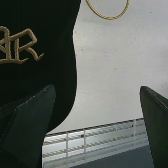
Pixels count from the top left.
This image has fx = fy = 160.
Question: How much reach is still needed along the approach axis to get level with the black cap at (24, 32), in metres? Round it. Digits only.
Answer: 0.03

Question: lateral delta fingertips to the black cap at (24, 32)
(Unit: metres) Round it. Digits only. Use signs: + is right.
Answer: -0.06

